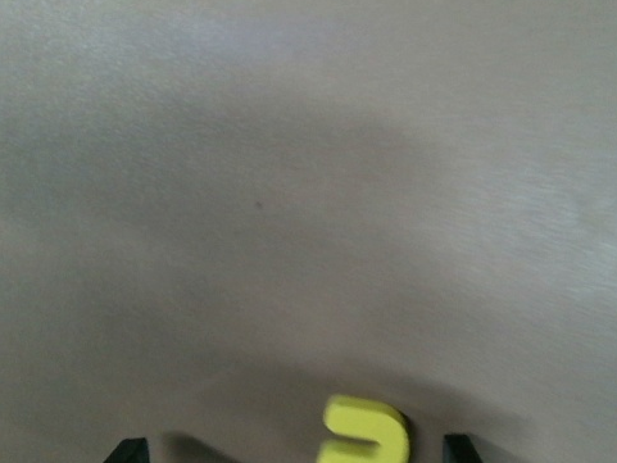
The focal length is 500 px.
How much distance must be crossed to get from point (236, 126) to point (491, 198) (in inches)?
2.89

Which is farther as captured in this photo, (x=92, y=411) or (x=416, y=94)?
(x=92, y=411)

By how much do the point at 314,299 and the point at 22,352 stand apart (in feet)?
0.312

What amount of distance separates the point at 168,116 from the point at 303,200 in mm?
45

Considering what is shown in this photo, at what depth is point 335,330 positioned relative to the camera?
5.63 inches

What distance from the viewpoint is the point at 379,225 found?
0.139m

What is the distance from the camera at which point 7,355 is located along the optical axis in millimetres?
158

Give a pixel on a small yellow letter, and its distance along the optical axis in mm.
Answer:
(368, 440), 142 mm

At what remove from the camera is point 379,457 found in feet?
0.447

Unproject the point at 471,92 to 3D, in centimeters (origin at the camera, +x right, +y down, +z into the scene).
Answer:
(4.3, -3.7, 13.3)

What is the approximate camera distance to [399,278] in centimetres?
13.9

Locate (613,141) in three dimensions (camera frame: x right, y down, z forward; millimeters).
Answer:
(81, -24, 128)

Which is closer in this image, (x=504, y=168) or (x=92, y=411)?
(x=504, y=168)

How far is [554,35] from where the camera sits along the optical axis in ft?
0.422

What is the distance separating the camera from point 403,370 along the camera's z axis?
0.141m

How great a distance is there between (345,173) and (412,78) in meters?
0.031

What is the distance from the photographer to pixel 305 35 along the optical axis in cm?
13.8
